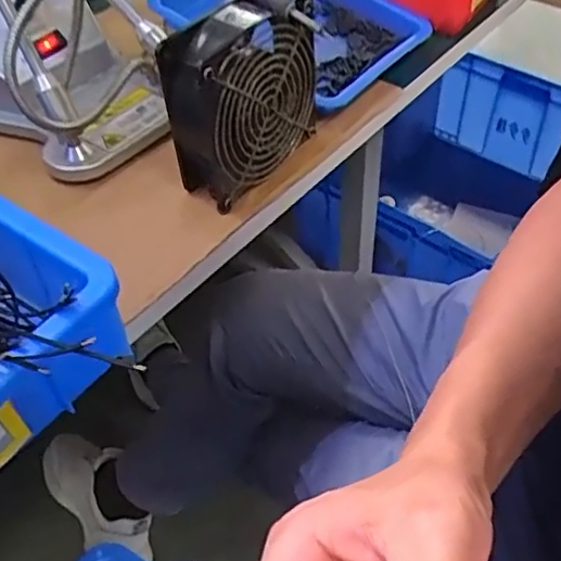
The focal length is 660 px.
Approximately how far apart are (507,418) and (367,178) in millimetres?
566

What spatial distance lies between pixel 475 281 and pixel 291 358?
208 millimetres

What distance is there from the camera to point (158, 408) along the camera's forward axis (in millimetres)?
962

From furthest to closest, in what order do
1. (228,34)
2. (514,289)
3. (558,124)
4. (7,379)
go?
(558,124)
(228,34)
(514,289)
(7,379)

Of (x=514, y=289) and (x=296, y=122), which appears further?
(x=296, y=122)

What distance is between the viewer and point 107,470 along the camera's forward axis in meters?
0.979

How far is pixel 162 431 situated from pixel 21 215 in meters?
0.651

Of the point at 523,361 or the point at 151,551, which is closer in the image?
the point at 523,361

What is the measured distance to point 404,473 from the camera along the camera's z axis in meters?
0.254

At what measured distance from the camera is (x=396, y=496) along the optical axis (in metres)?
0.233

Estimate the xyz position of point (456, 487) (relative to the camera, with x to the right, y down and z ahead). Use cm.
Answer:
(6.4, 7.5, 23.1)

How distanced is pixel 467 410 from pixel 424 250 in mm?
789

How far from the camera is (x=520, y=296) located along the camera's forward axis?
1.158 feet

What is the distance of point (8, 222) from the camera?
371 mm

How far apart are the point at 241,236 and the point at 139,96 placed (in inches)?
6.67

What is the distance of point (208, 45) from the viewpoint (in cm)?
41.9

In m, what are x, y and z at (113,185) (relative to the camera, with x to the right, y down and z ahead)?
(-0.127, -0.073, 0.512)

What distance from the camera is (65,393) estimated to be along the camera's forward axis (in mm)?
362

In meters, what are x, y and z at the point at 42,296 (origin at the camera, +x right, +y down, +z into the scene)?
(-0.143, 0.010, 0.403)

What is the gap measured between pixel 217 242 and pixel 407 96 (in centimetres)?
24.7

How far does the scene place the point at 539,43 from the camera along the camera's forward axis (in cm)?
142.0

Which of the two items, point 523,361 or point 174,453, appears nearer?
point 523,361

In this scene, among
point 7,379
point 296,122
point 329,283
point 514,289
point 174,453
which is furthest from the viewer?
point 174,453
